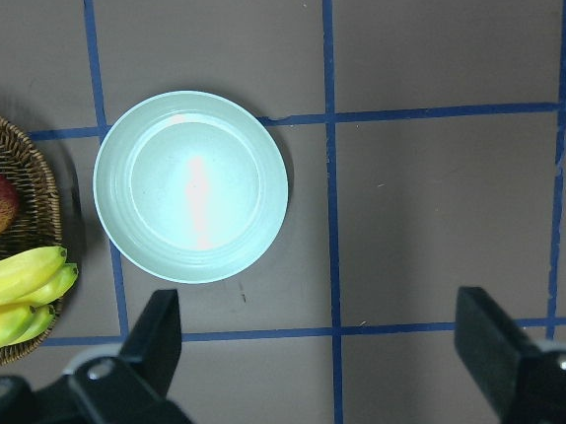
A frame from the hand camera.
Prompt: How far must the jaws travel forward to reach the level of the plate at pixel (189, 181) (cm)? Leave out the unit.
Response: 32.4

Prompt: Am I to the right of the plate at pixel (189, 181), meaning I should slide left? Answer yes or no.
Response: yes

